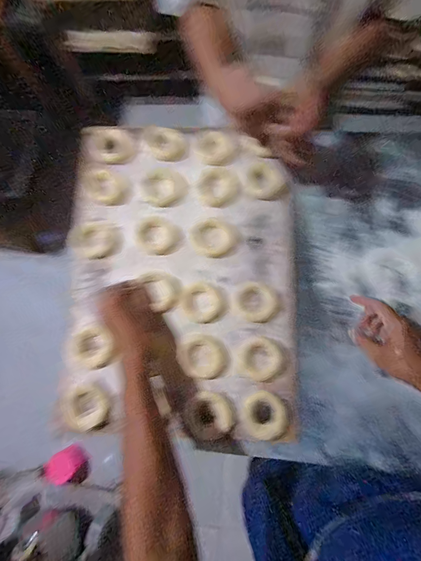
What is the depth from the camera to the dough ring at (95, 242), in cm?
52.2
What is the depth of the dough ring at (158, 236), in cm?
52.5
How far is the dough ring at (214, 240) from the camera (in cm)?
51.1
